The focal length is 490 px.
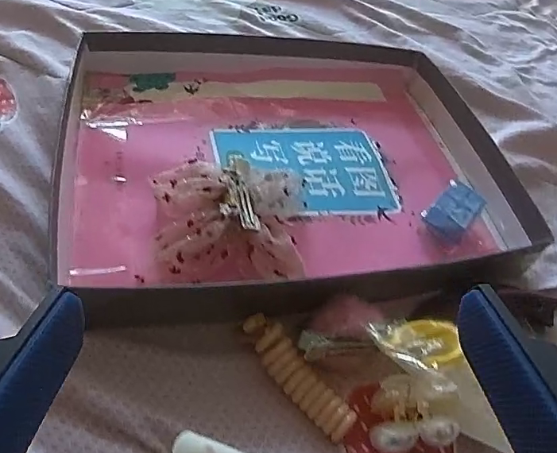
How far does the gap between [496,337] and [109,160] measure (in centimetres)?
26.5

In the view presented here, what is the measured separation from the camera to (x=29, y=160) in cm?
28.2

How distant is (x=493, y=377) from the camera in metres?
0.096

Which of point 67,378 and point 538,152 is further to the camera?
point 538,152

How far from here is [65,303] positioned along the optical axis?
0.340ft

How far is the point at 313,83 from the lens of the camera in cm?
40.3

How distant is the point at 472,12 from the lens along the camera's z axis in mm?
605

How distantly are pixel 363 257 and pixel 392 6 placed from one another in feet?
1.272

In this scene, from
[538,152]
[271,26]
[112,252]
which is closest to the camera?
[112,252]

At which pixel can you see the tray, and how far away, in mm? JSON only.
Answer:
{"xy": [94, 304], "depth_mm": 211}

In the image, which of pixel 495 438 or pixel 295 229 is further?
pixel 295 229

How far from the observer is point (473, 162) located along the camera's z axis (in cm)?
36.3

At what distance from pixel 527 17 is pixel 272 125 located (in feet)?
1.785

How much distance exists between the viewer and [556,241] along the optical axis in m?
0.345

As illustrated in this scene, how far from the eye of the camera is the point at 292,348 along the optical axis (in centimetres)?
23.3

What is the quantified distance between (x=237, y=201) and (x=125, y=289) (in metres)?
0.082

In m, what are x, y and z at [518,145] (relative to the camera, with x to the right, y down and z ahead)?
(0.214, -0.067, 0.395)

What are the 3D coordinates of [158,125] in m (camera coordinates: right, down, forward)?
(-0.084, -0.070, 0.333)
